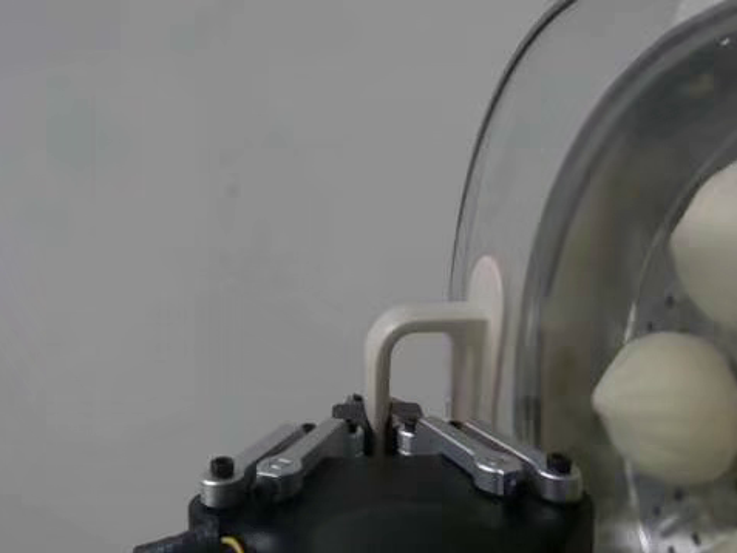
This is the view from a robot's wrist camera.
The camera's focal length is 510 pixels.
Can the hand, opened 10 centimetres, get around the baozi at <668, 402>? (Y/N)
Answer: Y
